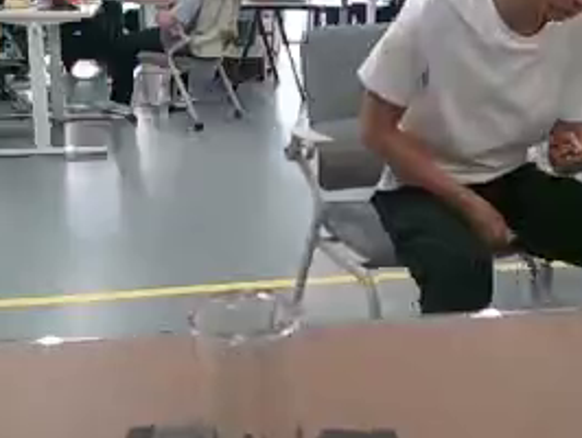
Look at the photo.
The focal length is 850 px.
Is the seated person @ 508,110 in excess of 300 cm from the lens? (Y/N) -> N
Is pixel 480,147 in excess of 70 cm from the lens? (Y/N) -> Y
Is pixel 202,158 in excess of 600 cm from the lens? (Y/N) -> N
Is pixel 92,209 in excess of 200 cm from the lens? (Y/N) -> Y
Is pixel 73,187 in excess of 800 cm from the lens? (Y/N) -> N
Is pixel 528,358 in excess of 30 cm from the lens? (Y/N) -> Y
